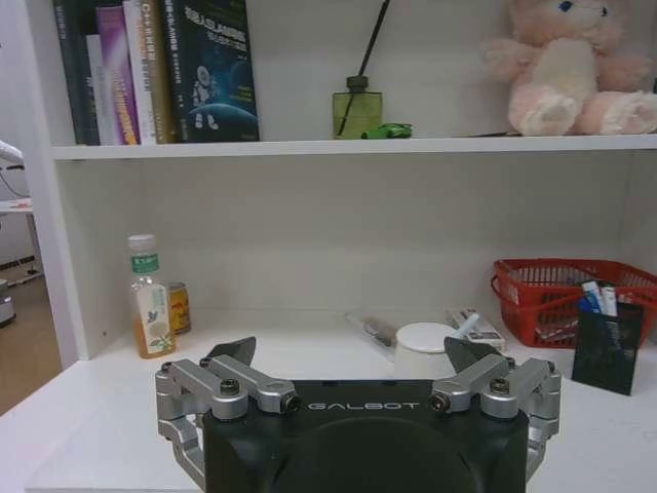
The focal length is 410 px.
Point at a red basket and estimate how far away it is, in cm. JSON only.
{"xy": [537, 290], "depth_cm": 64.3}
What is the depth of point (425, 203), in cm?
80.4
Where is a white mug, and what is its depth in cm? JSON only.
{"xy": [421, 356], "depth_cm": 49.3}
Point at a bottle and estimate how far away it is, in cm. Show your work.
Pixel: (151, 323)
Edge pixels: (140, 235), (157, 356)
Apparent size = √((157 − 140)² + (356 − 235)²) = 122 px
True size ≈ 20.5 cm
Depth = focal length × true size / apparent size = 410 × 20.5 / 122 = 68.9 cm
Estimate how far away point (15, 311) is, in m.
2.97
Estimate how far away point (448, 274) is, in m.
0.83
